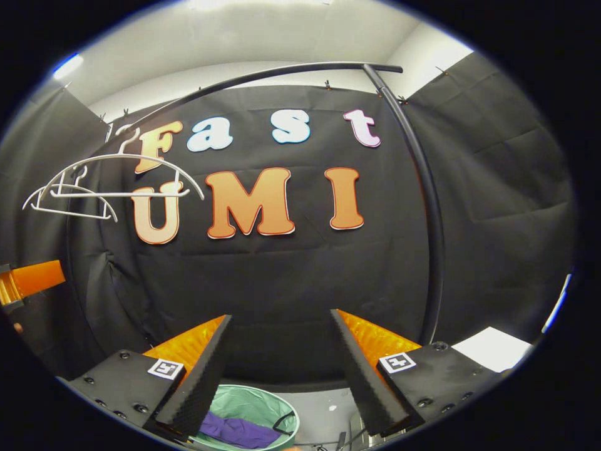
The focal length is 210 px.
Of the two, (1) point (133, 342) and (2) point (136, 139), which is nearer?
(1) point (133, 342)

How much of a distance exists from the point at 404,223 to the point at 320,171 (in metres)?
0.505

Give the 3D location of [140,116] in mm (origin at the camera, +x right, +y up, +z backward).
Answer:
(-845, 703, -662)

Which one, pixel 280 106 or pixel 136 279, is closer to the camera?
pixel 136 279

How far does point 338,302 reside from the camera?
2.748 ft

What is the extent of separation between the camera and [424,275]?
0.895 meters

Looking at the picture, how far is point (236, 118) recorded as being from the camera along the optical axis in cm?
89.7

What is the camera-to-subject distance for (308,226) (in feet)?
2.801

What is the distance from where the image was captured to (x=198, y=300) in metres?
0.766

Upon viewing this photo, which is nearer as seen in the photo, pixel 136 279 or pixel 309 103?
pixel 136 279

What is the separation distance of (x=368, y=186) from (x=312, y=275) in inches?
21.23

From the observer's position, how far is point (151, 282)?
740 millimetres

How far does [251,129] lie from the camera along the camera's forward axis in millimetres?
893

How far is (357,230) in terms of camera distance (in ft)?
2.871

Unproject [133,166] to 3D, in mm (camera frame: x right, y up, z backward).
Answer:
(-903, 388, -764)

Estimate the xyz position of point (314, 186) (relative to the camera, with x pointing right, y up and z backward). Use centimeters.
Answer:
(6.6, 19.5, -87.7)

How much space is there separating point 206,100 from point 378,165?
1.075 m

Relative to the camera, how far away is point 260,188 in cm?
84.8

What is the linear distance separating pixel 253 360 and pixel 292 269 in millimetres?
616

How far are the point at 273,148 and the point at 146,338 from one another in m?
1.360

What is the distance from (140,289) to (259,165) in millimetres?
962
